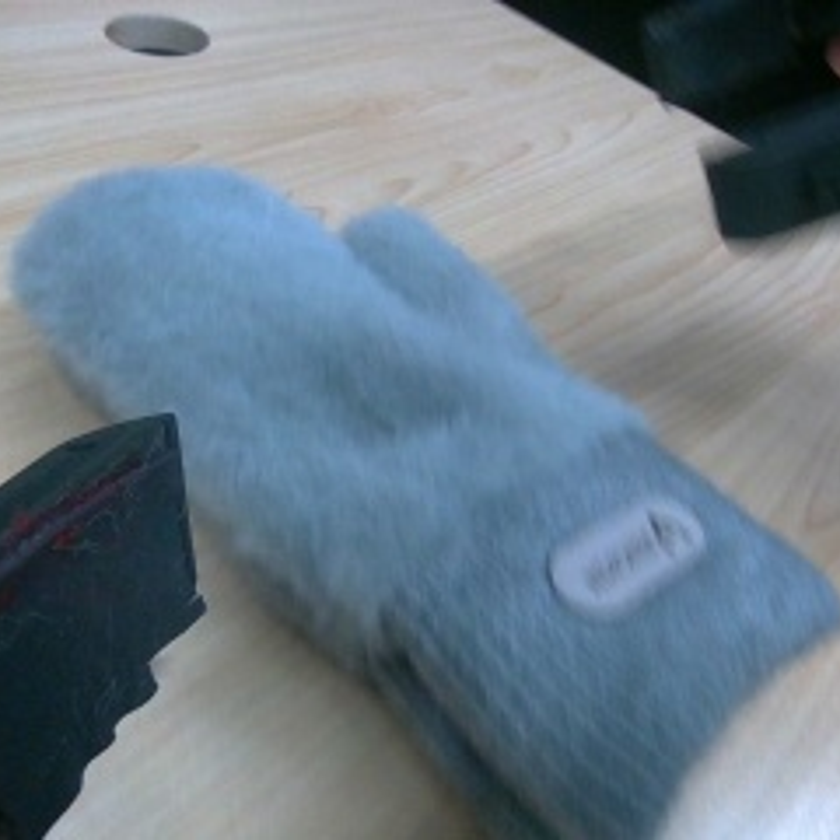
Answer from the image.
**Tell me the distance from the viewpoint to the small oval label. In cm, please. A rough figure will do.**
Approx. 15 cm

